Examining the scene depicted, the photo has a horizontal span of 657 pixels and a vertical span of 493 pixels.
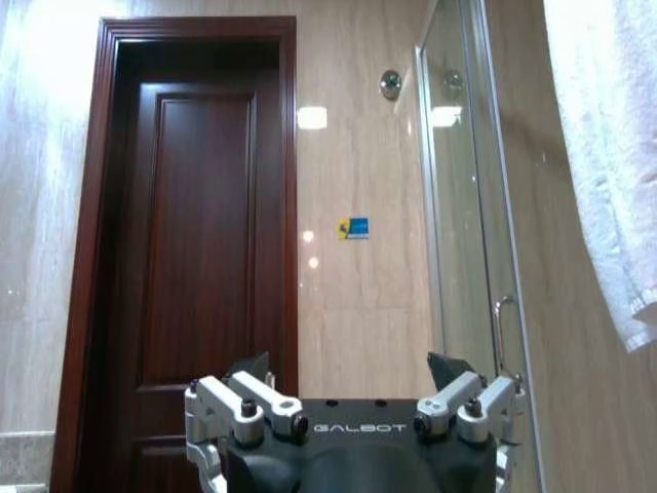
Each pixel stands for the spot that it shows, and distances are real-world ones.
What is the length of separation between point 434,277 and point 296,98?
75.8cm

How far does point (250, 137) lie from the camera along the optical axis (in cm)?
142.8

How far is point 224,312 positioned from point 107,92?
80.2 cm

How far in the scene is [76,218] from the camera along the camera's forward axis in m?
1.241

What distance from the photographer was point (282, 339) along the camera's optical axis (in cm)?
117.9

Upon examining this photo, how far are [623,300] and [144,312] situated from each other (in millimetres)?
1430

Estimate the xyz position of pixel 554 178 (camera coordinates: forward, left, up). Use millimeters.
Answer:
(924, -624, 157)

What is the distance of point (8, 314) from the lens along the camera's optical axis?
117.0 centimetres

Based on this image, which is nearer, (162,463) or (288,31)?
(162,463)

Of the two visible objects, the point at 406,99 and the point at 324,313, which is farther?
the point at 406,99

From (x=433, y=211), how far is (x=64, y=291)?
4.485ft

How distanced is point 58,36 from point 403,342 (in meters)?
1.666

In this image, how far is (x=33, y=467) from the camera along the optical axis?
107.0 cm

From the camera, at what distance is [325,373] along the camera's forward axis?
117.6 centimetres

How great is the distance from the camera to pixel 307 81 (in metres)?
1.370

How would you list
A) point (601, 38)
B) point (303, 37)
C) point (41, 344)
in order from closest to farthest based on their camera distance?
1. point (601, 38)
2. point (41, 344)
3. point (303, 37)

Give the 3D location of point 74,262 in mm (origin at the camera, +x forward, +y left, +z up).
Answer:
(1189, 925, -25)

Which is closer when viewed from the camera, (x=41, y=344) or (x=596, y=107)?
(x=596, y=107)

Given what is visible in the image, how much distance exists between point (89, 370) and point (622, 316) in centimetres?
148.8

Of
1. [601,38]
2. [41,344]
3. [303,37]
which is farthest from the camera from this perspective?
[303,37]

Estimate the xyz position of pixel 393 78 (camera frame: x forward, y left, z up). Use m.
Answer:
(1.351, -0.253, 0.532)

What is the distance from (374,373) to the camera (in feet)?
3.868

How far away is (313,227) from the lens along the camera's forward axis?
4.169 ft
